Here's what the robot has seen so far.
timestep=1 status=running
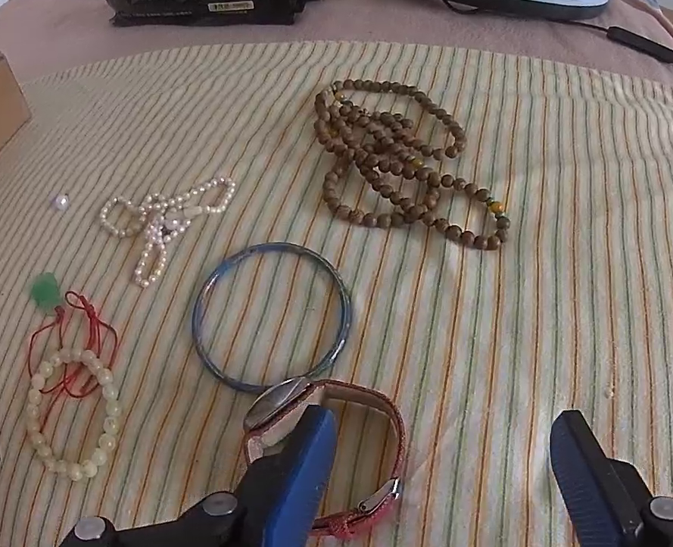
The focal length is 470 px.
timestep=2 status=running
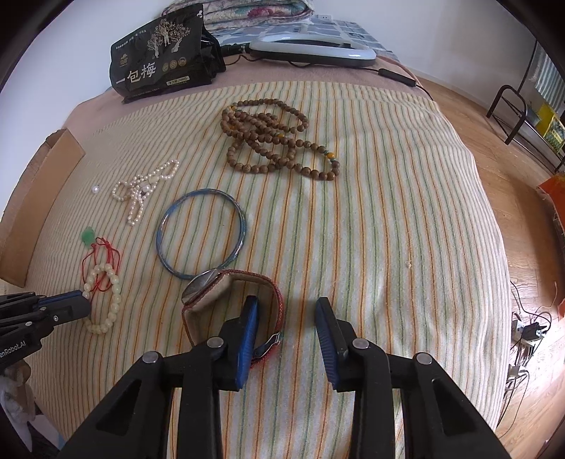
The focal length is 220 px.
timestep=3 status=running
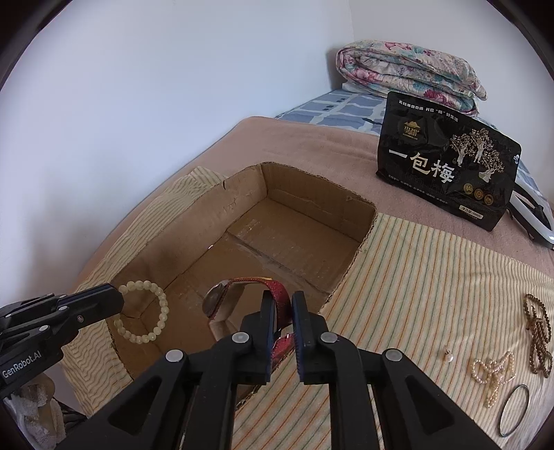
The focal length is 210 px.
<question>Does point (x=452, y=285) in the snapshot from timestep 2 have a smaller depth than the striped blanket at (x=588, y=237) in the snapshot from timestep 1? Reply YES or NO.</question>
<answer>YES</answer>
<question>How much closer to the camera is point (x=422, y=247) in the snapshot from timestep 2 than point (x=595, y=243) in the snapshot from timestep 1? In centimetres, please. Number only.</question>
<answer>6.9</answer>
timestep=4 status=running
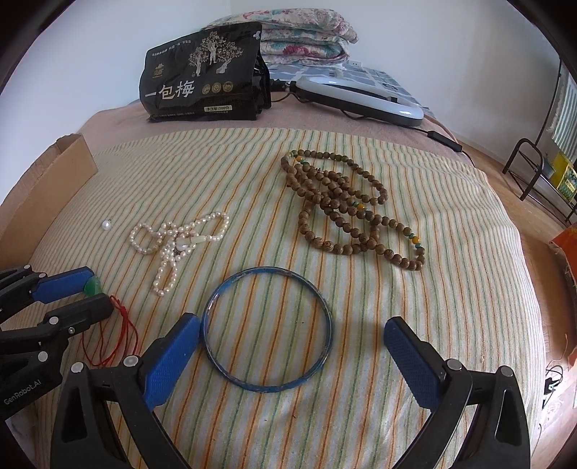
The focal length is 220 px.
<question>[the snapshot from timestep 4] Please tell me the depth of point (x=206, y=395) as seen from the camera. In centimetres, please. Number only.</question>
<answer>8.9</answer>
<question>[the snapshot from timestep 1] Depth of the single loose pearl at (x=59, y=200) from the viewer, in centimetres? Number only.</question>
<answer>24.9</answer>
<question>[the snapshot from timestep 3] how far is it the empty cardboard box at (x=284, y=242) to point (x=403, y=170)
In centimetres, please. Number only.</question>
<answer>21.9</answer>
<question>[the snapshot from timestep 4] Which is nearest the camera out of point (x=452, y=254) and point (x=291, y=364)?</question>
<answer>point (x=291, y=364)</answer>
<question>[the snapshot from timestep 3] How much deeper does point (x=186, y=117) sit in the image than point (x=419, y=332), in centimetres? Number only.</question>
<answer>23.4</answer>
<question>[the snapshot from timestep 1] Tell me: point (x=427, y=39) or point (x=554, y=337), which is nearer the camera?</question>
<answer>point (x=554, y=337)</answer>
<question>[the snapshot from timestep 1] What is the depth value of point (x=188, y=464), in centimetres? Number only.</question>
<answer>16.7</answer>
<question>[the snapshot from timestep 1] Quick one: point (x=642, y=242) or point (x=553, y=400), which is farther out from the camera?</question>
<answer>point (x=642, y=242)</answer>
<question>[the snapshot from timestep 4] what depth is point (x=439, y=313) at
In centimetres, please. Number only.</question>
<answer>11.5</answer>
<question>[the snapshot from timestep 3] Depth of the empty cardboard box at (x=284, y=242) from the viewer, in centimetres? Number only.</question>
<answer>24.7</answer>
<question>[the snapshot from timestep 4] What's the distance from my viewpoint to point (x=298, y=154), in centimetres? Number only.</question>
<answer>20.2</answer>
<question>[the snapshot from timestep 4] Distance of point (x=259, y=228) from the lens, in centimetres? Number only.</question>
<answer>14.8</answer>
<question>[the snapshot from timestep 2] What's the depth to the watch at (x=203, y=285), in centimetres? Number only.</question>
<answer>11.4</answer>
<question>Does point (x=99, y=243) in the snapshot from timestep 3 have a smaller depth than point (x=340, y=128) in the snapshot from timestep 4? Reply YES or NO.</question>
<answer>NO</answer>
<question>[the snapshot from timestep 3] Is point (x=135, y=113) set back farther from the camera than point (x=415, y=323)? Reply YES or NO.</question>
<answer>YES</answer>
